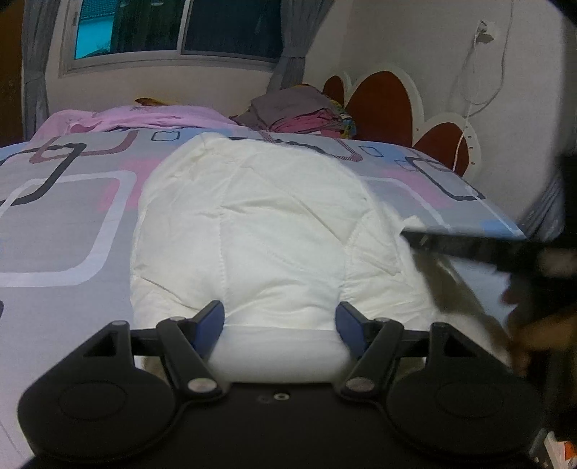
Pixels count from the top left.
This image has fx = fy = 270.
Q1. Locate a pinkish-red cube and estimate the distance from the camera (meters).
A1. Not in view.

Q2. What's the as-the-crow-flies distance from the point at 394,54 to the patterned bedsheet seen at 65,224?
A2. 1.797 metres.

